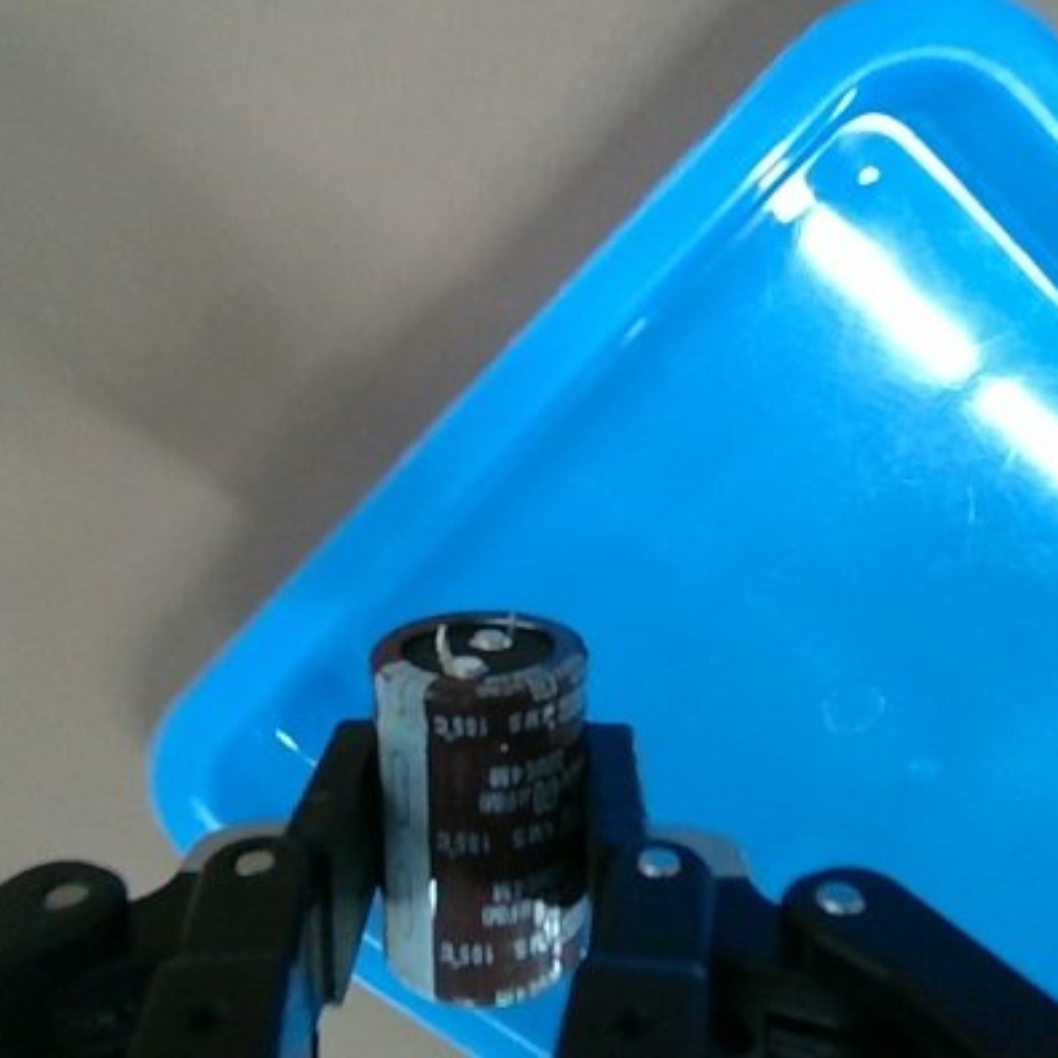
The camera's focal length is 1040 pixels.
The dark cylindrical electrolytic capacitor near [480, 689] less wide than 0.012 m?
no
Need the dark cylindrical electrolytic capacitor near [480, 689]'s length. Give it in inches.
2.1
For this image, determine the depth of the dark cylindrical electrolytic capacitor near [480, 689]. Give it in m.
0.134
